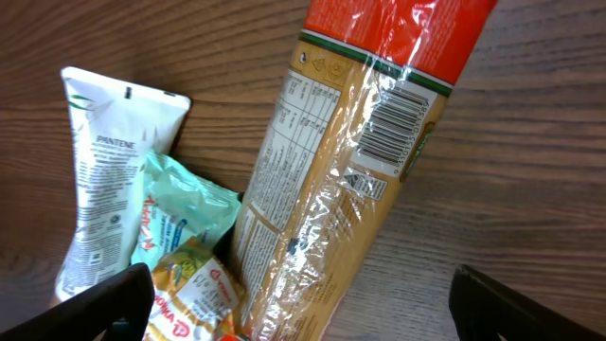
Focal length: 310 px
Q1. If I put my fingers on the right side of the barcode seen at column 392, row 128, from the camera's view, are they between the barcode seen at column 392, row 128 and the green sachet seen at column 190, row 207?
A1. no

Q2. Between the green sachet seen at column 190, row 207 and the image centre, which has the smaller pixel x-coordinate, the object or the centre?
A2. the object

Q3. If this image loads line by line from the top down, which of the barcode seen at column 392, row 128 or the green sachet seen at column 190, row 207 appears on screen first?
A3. the barcode

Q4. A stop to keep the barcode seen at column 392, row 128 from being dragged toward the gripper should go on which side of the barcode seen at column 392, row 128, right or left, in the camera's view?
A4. left

